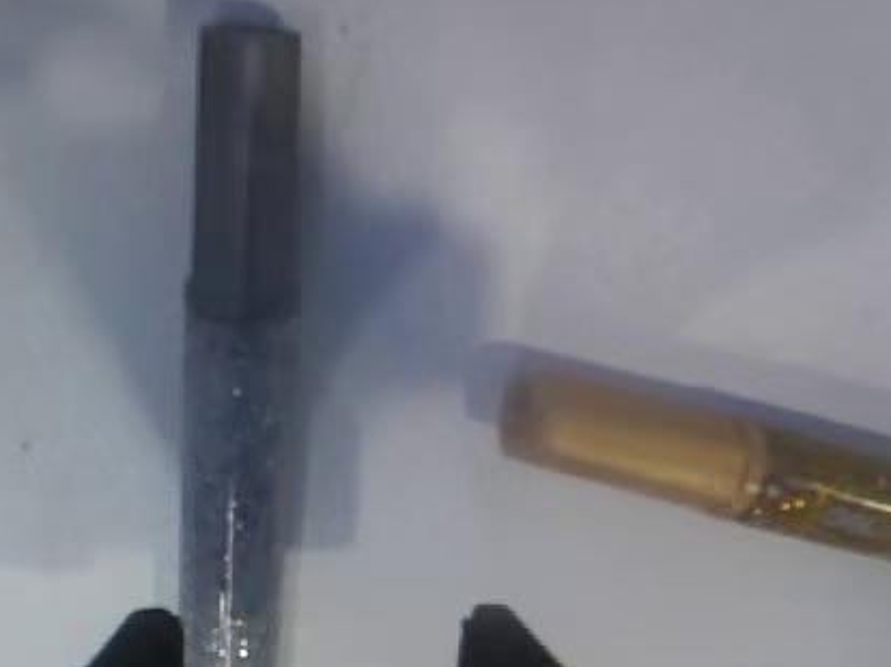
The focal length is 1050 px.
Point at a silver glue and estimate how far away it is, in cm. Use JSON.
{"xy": [233, 571], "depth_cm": 14.0}
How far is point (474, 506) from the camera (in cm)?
14.9
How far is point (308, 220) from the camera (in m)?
0.13
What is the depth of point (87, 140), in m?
0.12
